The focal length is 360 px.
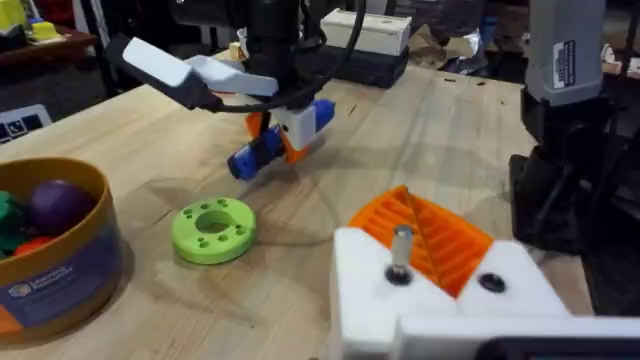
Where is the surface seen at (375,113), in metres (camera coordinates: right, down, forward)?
(0.109, -0.131, 0.679)

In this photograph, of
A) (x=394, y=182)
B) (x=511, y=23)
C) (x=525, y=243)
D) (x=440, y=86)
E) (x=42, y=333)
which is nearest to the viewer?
(x=42, y=333)

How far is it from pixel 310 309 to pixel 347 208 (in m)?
0.152

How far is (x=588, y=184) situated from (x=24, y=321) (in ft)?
1.860

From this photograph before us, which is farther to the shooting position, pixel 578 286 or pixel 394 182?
pixel 394 182

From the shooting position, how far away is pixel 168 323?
311 millimetres

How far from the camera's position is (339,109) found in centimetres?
68.9

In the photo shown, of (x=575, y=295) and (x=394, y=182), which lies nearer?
(x=575, y=295)

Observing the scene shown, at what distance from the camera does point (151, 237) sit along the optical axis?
393 millimetres

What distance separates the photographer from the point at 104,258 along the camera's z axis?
0.980 ft

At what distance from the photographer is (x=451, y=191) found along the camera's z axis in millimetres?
488

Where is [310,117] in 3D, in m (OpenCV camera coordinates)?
(-0.008, -0.079, 0.434)

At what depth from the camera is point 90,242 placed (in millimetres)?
278

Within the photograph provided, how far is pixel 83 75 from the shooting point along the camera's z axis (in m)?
3.191

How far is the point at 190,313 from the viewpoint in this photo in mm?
320

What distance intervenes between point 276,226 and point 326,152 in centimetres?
18.2

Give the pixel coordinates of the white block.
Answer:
(439, 299)

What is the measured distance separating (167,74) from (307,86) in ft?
0.506
